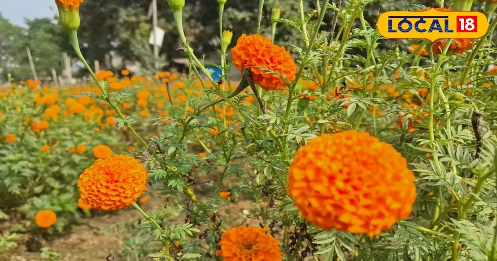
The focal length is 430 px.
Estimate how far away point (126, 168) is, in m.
0.35
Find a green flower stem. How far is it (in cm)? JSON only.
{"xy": [99, 85], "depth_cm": 36.9}
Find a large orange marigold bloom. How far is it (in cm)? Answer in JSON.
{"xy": [351, 183], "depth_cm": 23.8}
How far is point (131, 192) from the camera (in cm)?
34.5
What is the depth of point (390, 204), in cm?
23.8
